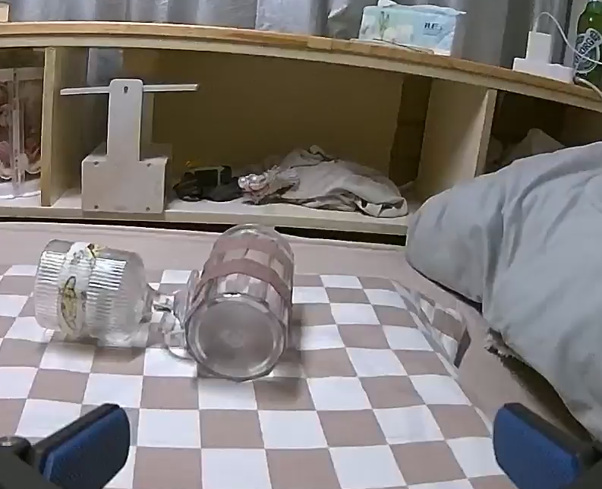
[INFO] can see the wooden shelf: Yes.
